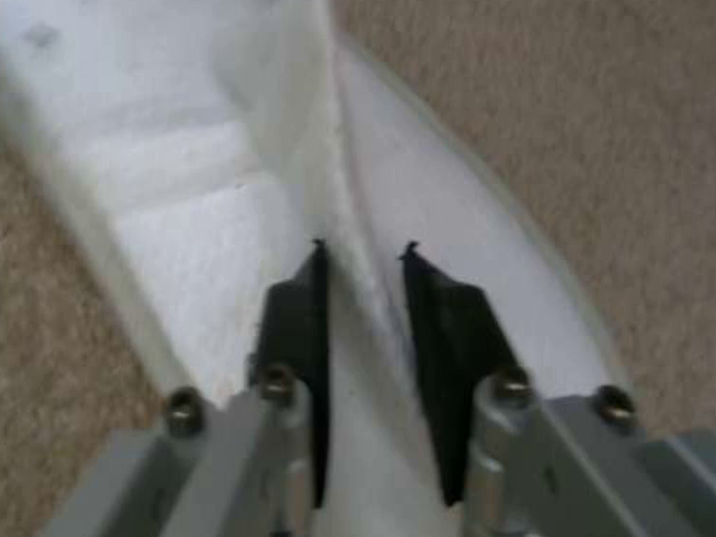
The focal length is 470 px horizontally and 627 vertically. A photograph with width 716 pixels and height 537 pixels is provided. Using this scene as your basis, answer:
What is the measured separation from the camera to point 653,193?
0.193 m

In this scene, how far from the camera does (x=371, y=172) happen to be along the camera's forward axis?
0.157 m

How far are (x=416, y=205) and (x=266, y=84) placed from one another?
0.058 m

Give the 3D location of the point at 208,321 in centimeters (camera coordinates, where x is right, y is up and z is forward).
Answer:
(-4.3, -1.1, 12.9)

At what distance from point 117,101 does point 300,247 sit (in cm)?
6.5

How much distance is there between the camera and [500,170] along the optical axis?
178 millimetres

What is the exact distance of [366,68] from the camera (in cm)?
17.2

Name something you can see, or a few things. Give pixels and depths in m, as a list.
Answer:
- raised strap (297, 82): 0.149 m

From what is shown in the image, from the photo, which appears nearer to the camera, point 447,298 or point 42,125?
point 447,298

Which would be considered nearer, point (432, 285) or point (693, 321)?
point (432, 285)

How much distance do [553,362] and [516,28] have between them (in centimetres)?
11.1

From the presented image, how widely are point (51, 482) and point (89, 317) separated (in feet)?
0.112

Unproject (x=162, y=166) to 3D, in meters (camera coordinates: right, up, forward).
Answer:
(-0.059, 0.023, 0.136)

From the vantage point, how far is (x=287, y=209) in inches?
5.64

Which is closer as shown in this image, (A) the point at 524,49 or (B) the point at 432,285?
(B) the point at 432,285

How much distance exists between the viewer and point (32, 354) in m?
0.118

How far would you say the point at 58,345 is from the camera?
121mm

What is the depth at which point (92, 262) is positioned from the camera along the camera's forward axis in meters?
0.124
